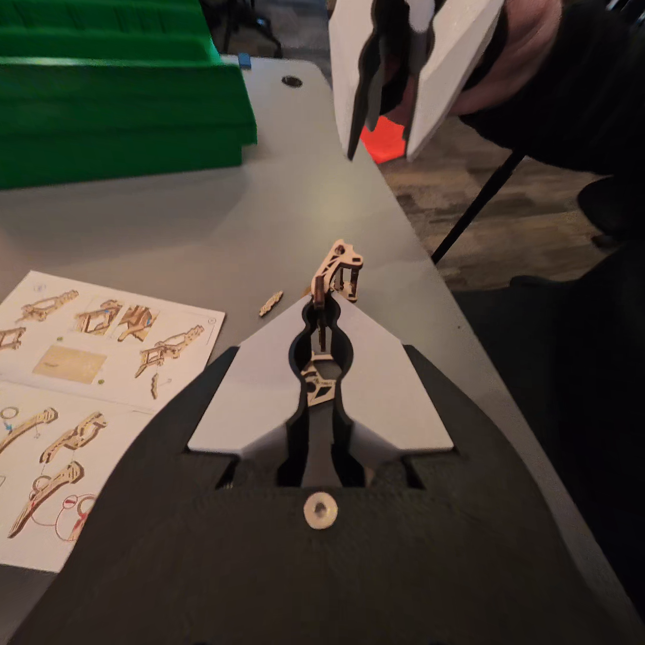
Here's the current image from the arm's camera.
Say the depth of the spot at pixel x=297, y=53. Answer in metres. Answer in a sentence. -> The depth of the spot at pixel x=297, y=53 is 2.058m.
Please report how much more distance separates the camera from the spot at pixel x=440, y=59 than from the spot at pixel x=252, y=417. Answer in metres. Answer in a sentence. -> Seen from the camera, the spot at pixel x=440, y=59 lies further off than the spot at pixel x=252, y=417 by about 0.035m.
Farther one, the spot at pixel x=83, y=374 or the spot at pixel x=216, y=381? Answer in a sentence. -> In terms of distance to the camera, between the spot at pixel x=83, y=374 and the spot at pixel x=216, y=381 the larger belongs to the spot at pixel x=83, y=374.
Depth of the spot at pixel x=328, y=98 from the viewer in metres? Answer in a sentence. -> The camera sees the spot at pixel x=328, y=98 at a depth of 0.440m.
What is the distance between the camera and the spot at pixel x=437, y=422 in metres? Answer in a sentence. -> From where the picture was taken, the spot at pixel x=437, y=422 is about 0.069m away.
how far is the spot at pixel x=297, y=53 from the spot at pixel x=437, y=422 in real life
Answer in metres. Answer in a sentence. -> The segment joining the spot at pixel x=437, y=422 and the spot at pixel x=297, y=53 has a length of 2.881m.
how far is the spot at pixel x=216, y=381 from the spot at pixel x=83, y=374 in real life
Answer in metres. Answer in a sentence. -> From the spot at pixel x=83, y=374 to the spot at pixel x=216, y=381 it is 0.182m.
